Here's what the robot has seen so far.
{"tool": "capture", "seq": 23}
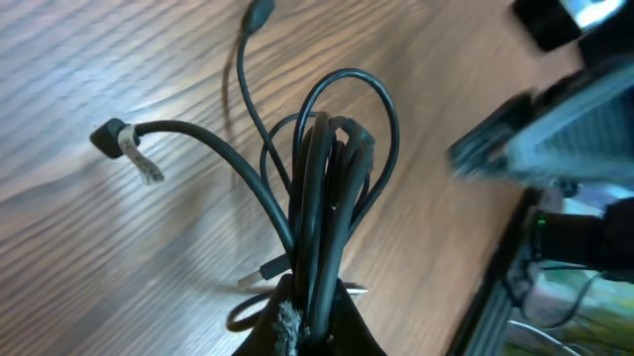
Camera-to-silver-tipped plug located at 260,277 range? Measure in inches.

8.8

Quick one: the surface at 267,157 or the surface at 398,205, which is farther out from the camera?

surface at 398,205

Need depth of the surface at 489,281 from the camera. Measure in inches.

15.5

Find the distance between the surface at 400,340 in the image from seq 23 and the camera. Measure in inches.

12.1

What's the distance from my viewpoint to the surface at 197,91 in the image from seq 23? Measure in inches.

8.0

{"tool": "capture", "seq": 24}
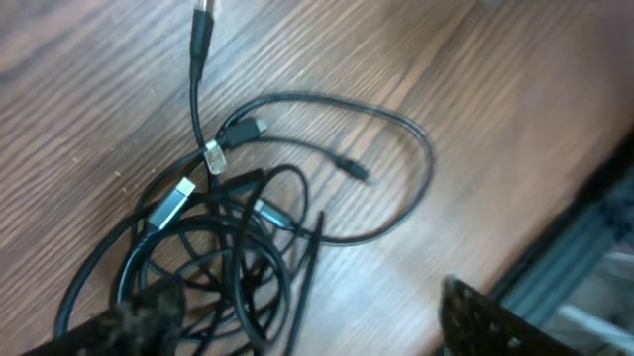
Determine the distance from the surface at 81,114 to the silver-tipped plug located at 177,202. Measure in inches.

3.0

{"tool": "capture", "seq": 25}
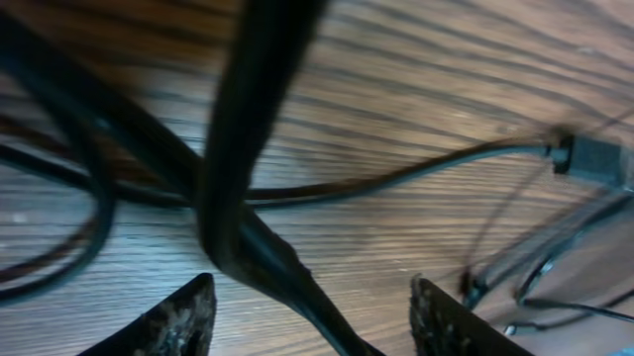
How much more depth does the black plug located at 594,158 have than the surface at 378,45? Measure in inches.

1.9

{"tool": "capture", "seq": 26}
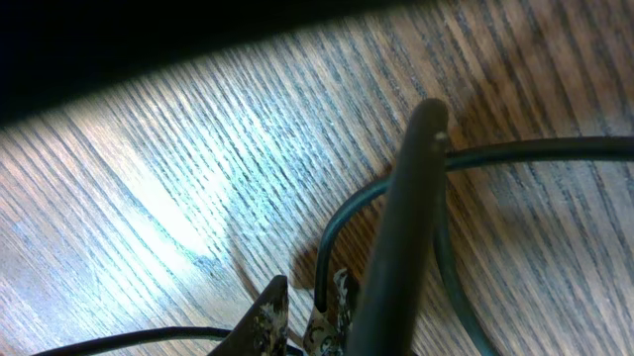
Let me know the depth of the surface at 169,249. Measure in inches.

4.4

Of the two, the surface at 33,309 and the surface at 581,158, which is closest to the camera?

surface at 581,158

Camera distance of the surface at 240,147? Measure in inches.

3.5

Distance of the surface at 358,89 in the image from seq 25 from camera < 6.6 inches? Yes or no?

Yes

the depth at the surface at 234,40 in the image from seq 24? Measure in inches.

7.8

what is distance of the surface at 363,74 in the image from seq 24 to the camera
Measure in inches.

8.8

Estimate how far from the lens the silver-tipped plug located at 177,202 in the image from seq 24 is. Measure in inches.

7.1

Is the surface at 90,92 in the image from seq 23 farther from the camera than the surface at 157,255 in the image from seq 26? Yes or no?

Yes

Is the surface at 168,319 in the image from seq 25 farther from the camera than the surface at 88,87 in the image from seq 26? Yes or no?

No

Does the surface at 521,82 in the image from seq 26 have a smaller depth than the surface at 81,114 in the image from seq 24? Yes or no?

Yes

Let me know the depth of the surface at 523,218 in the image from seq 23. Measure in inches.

17.0

